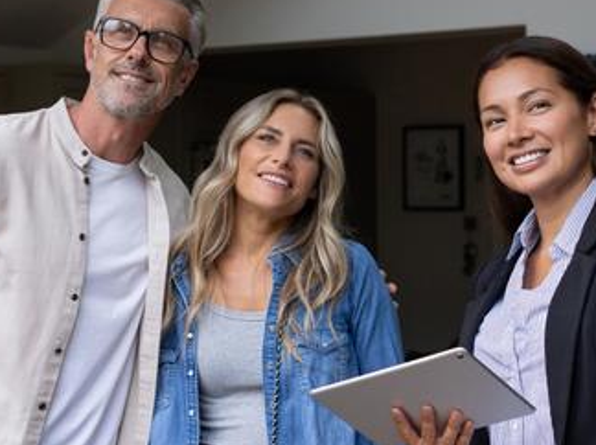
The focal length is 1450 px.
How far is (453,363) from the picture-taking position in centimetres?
171

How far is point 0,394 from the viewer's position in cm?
233

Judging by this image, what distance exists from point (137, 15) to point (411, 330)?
8.59 meters

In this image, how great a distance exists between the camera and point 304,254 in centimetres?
229

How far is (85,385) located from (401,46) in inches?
342

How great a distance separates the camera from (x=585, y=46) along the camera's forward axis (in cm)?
686

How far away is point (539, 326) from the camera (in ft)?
6.07

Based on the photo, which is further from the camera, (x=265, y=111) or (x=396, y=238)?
(x=396, y=238)

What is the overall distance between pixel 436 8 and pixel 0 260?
17.3 ft

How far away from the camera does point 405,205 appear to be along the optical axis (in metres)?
11.0

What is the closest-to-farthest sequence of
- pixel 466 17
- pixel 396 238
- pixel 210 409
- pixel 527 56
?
pixel 527 56 → pixel 210 409 → pixel 466 17 → pixel 396 238

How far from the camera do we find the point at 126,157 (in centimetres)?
249

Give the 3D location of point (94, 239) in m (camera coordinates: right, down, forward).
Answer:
(-0.34, 0.03, 2.42)

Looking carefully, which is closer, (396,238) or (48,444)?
(48,444)

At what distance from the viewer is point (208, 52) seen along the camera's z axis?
8760mm

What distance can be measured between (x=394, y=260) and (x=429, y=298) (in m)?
0.44

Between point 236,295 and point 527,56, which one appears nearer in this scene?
point 527,56

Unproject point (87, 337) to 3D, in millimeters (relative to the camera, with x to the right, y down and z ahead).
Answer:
(-343, 187, 2369)

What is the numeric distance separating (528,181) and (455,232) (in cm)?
889

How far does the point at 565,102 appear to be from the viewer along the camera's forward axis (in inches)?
73.5

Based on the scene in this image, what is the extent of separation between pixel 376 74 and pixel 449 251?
4.88 feet

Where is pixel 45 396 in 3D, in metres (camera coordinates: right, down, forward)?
(-0.41, 0.28, 2.33)

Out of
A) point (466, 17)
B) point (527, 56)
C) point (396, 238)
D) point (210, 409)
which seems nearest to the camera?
point (527, 56)
